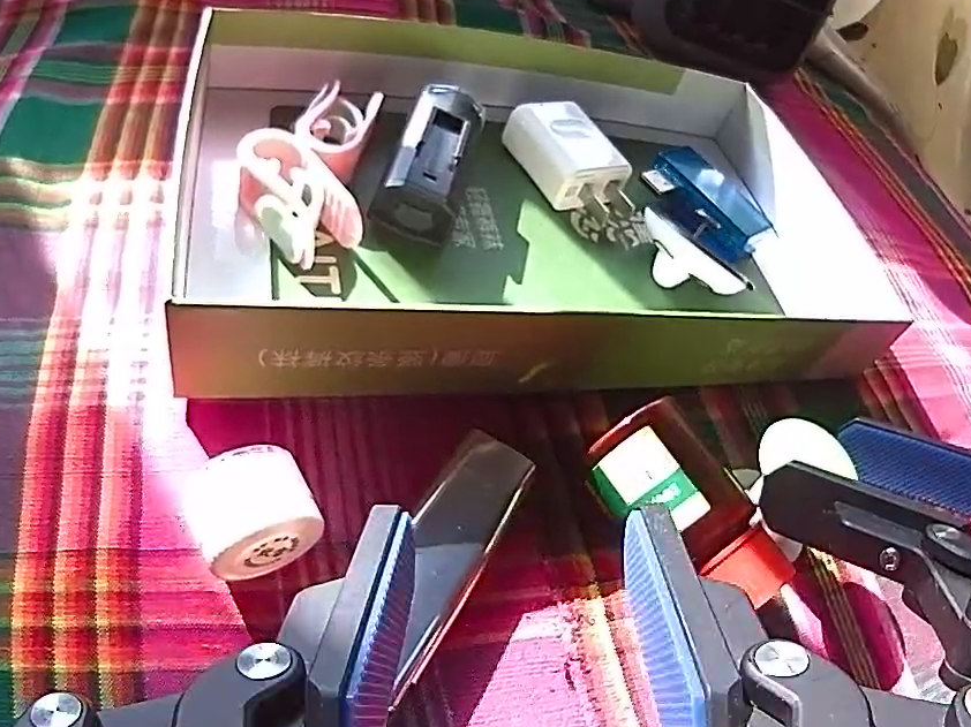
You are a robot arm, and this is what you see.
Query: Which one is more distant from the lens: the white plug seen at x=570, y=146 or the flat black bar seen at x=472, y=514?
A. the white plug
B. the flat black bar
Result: A
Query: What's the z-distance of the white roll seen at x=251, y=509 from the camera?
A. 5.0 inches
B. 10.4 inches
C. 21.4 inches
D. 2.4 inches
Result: A
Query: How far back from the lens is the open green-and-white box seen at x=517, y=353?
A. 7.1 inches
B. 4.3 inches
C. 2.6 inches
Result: A
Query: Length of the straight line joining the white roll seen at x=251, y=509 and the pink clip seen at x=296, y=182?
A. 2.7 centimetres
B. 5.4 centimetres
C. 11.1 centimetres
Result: C
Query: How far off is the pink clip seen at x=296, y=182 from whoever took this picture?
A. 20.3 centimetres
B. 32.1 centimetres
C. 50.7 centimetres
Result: A
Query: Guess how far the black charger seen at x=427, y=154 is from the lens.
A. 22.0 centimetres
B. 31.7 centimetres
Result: A
